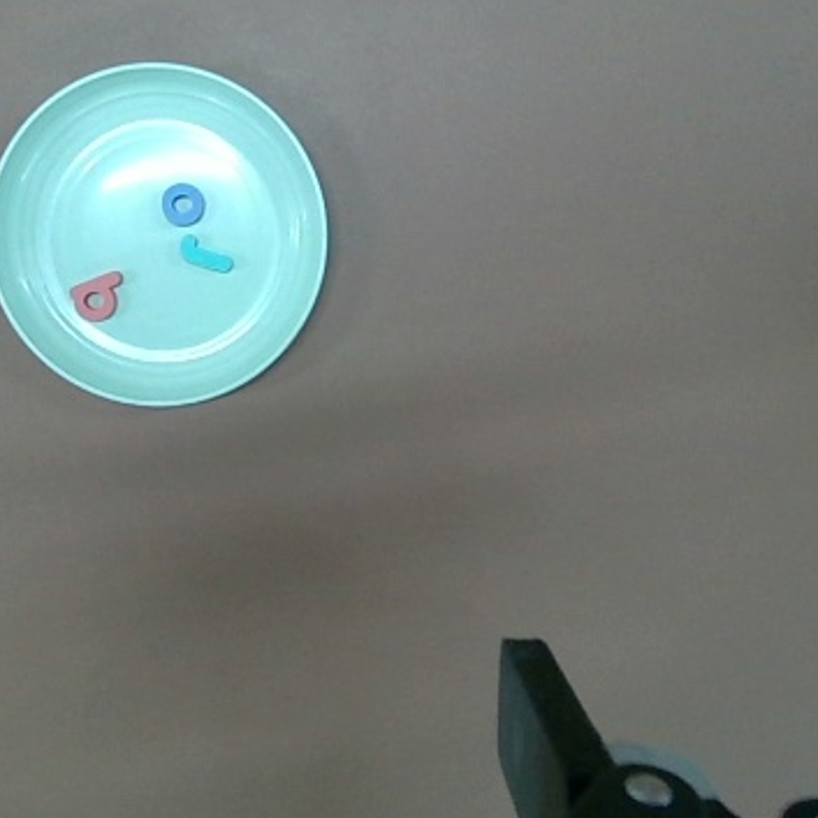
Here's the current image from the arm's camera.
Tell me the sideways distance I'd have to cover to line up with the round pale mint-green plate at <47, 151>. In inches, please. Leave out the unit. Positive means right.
-5.3
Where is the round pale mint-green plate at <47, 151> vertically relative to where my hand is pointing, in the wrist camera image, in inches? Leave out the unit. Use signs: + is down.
-5.1
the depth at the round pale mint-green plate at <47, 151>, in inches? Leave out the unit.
20.6
